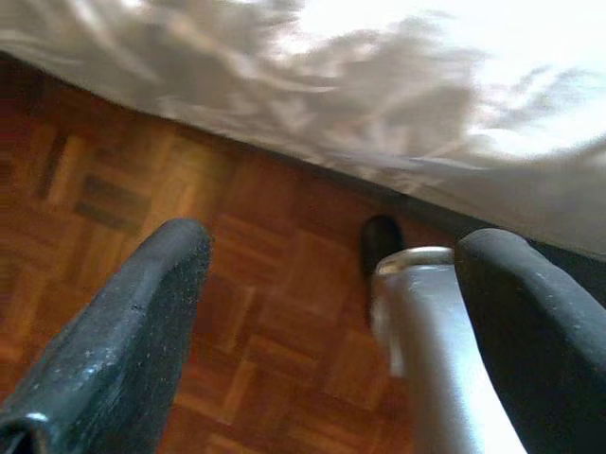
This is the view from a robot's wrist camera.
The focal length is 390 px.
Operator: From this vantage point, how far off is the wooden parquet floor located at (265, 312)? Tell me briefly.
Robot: Estimated at 695 millimeters.
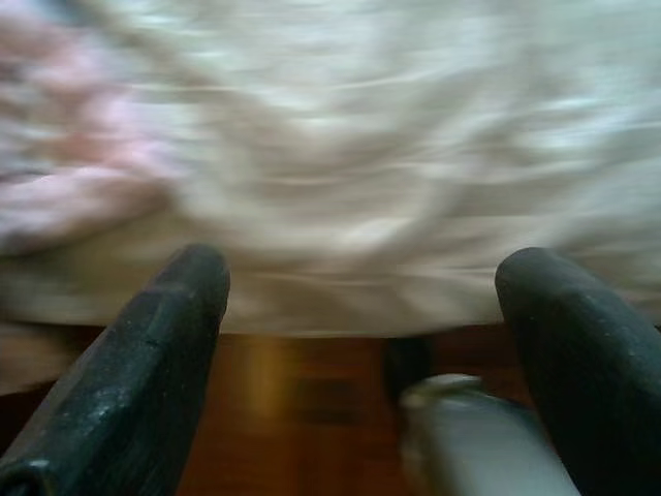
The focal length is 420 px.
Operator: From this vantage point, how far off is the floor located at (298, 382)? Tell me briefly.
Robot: Estimated at 835 millimeters.
